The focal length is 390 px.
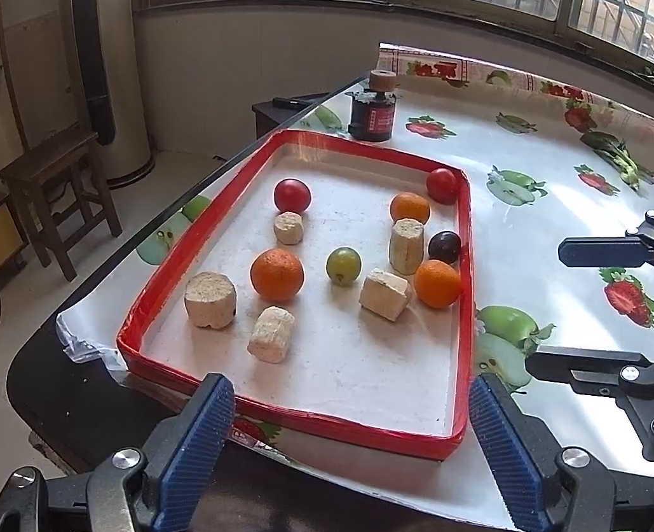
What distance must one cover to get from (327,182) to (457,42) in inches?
49.21

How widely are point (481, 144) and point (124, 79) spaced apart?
1.793m

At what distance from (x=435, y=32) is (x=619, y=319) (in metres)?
1.370

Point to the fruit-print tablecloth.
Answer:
(561,189)

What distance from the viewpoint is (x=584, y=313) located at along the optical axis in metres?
0.282

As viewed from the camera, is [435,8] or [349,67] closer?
[435,8]

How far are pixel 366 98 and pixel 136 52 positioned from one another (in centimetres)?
190.2

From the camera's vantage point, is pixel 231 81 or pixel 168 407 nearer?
pixel 168 407

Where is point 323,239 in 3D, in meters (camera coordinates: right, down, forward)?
(-0.003, -0.022, 0.327)

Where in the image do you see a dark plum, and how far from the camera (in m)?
(443,247), 0.306 m

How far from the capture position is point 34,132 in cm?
144.9

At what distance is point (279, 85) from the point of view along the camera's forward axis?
1644 mm

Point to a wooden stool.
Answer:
[53, 176]

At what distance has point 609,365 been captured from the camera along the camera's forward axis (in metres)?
0.124

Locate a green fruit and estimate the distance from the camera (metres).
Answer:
(343, 265), 0.279 metres

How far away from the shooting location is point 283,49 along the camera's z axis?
1.524 m

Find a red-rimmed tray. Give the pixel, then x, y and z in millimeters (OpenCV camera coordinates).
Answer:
(463, 316), at (92, 34, 254)

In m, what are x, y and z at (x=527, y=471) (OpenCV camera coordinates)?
(0.043, 0.045, 0.069)

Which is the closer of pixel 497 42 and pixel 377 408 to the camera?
pixel 377 408

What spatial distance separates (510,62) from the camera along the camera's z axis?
121.0 centimetres

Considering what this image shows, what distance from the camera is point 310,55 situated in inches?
59.17

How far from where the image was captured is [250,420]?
8.03 inches

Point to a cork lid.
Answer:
[382, 80]
